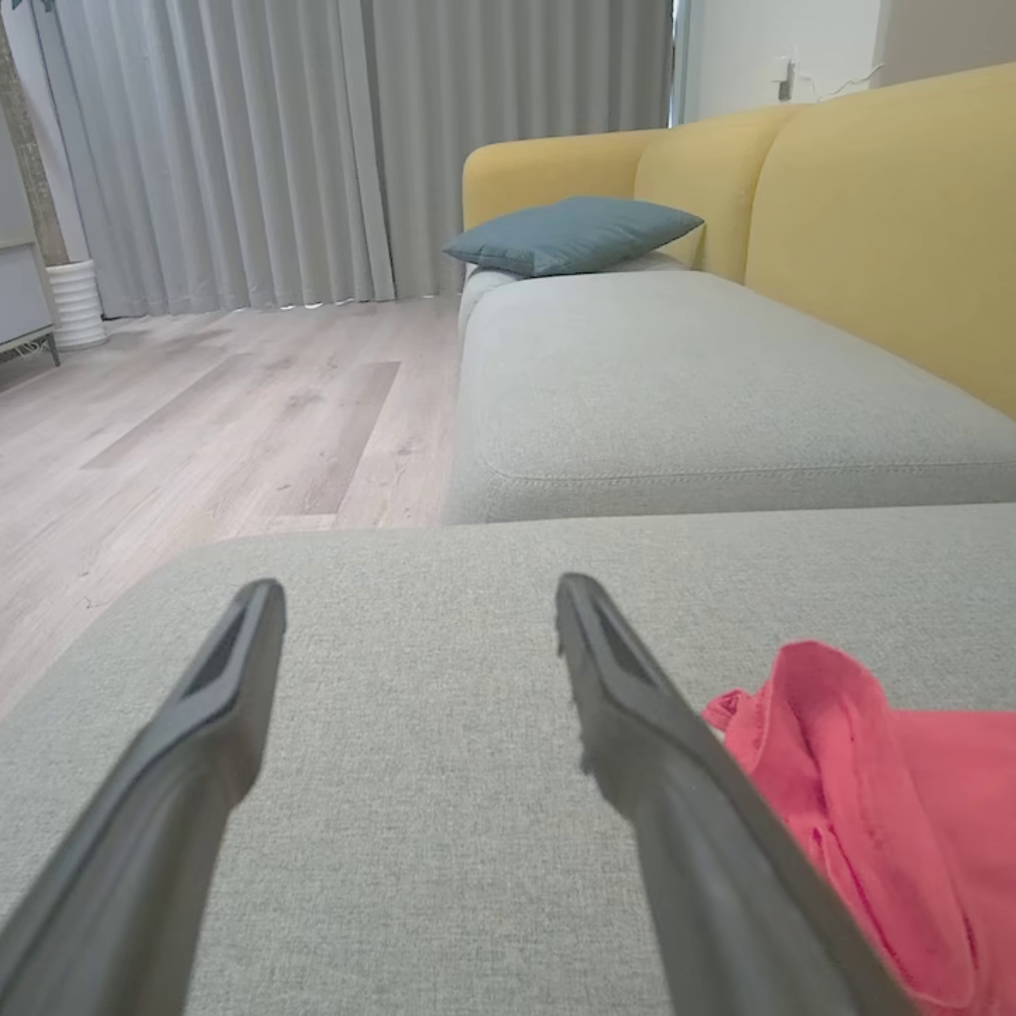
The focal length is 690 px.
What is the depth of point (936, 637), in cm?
31.1
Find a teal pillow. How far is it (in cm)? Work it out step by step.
Pixel: (569, 237)
Endpoints: (445, 251), (700, 219)
Span in pixels = sqrt((700 - 445)^2 + (251 - 219)^2) = 257 px
True span: about 64.2 cm
Distance = focal length * true span / span in pixels = 690 * 64.2 / 257 = 172.4 cm
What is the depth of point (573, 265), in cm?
156.6
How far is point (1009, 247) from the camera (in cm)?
70.4
